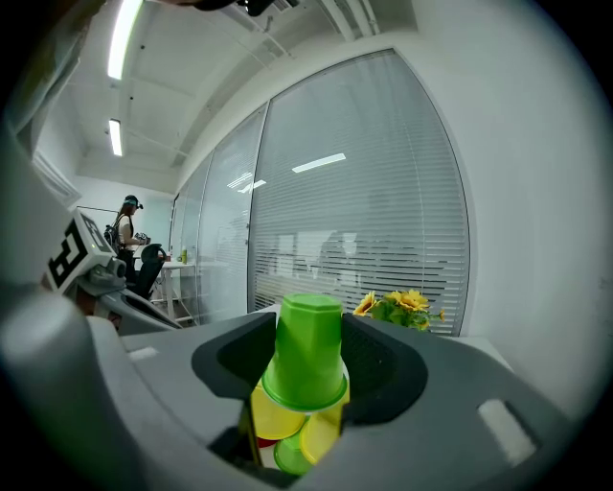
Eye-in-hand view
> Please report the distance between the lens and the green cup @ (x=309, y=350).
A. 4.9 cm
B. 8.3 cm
B
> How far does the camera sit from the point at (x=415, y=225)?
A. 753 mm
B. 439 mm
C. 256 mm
B
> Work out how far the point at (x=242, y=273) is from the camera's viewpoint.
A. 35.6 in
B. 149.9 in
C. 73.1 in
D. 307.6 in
A
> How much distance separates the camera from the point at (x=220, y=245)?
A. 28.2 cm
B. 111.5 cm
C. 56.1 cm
B
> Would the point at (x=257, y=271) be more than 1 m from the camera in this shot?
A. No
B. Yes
A
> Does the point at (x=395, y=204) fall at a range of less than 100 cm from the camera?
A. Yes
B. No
A
